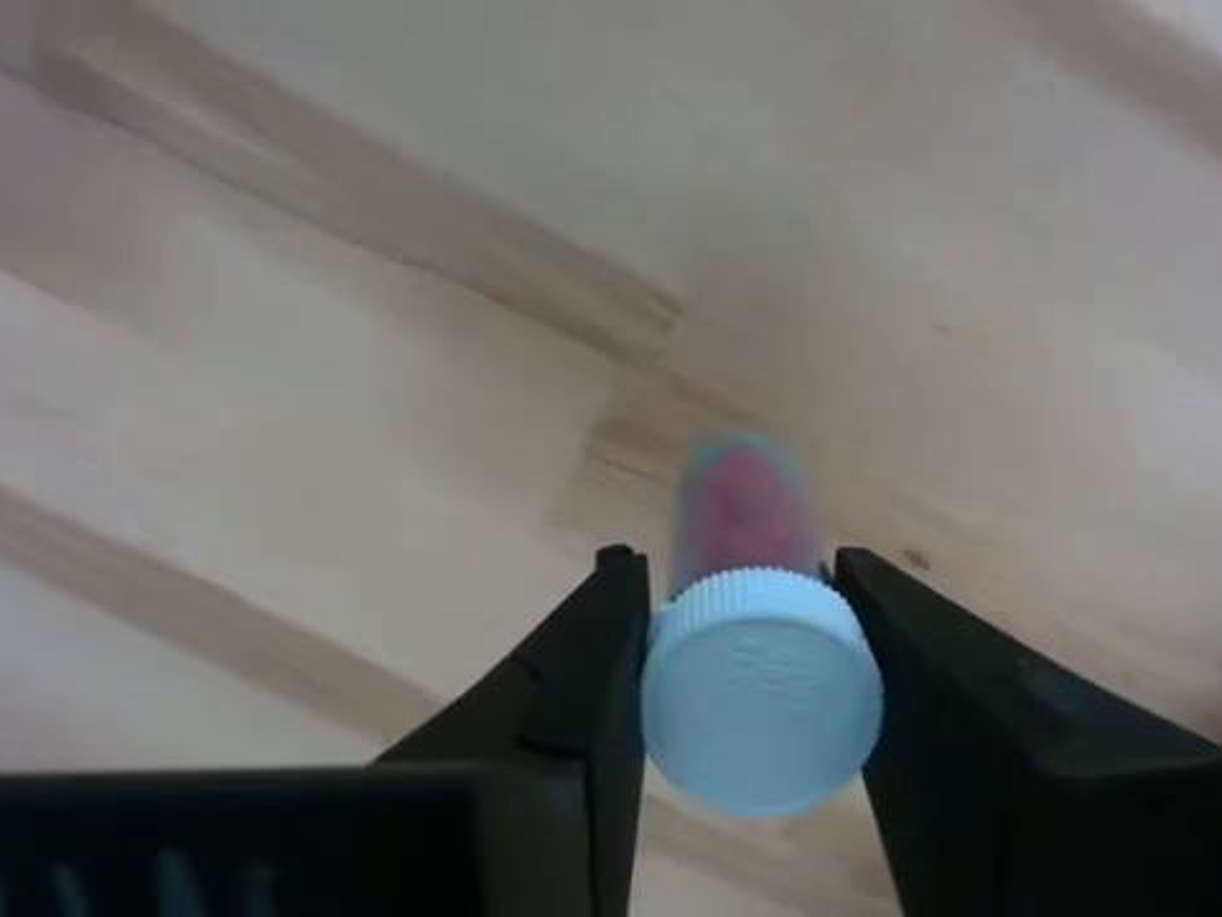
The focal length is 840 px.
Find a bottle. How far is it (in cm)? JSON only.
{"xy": [765, 701], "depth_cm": 8.6}
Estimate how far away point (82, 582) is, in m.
0.18
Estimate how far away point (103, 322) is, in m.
0.16
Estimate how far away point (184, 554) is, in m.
0.18
